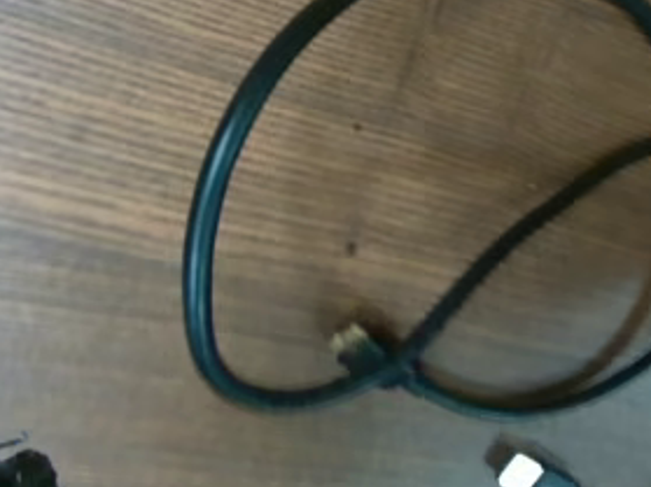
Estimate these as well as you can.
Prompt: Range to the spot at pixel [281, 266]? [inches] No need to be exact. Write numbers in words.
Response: nine inches

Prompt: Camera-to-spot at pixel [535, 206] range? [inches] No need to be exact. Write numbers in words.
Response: nine inches

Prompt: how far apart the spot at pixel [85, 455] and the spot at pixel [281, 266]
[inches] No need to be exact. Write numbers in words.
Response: three inches

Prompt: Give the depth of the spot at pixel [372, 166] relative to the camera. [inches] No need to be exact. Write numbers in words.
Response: eight inches

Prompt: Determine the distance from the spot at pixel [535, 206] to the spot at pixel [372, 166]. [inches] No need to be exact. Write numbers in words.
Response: two inches

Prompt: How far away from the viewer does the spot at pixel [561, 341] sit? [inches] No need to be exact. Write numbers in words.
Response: nine inches

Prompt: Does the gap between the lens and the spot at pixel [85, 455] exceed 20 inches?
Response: no

